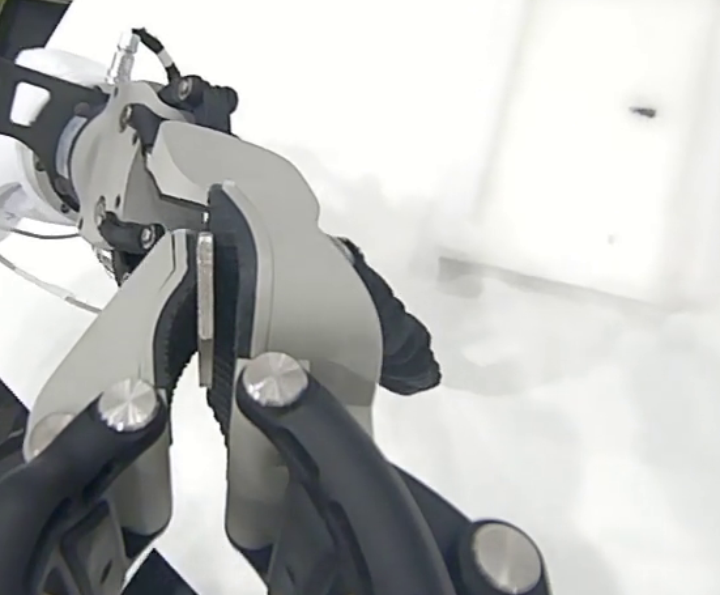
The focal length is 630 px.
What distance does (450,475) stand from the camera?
475 mm

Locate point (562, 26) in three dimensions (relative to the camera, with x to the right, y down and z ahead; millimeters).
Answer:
(146, -198, 476)

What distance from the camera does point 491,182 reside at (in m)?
0.479

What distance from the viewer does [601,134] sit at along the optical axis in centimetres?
46.6

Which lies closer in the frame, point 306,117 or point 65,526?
point 65,526

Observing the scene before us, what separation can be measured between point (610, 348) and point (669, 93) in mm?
178

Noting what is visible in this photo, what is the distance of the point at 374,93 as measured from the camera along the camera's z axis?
0.526 metres

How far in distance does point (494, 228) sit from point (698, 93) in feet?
0.525

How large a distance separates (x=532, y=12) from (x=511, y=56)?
4.0cm

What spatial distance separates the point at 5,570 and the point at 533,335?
441mm

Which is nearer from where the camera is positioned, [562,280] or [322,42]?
[562,280]

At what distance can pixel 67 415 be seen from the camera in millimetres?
80

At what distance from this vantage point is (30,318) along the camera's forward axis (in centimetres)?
58.2

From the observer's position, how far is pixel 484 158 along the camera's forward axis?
47.0 cm

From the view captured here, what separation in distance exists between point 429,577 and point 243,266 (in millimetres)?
59

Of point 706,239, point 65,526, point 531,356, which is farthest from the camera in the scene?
point 531,356

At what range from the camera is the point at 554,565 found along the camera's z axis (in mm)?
452

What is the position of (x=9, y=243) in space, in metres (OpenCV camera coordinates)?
(-0.375, -0.052, 0.602)

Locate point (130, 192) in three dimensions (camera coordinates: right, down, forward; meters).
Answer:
(-0.090, -0.039, 0.226)

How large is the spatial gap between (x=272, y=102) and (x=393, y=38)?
0.390 feet

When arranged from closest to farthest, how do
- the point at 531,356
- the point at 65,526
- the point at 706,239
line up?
the point at 65,526 < the point at 706,239 < the point at 531,356

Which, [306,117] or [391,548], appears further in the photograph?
[306,117]

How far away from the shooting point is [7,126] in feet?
0.830
